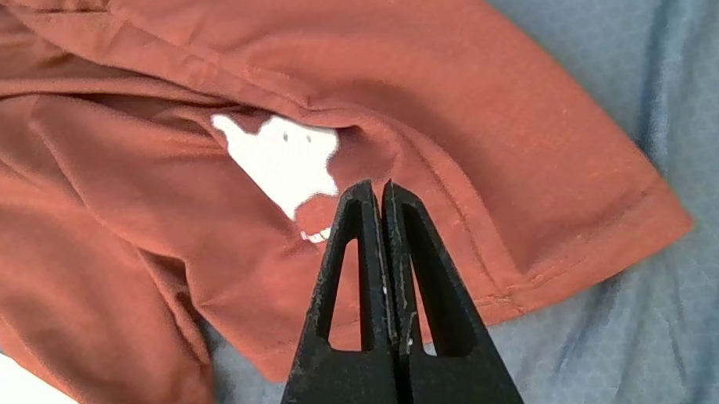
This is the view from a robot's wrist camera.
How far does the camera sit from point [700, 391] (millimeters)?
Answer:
243 millimeters
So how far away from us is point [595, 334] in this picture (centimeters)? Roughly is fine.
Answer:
26 centimeters
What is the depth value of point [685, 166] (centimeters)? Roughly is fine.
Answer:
24 centimeters
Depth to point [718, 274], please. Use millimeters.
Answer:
240 millimeters
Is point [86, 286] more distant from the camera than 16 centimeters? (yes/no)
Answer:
yes
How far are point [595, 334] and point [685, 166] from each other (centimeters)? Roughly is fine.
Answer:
9 centimeters
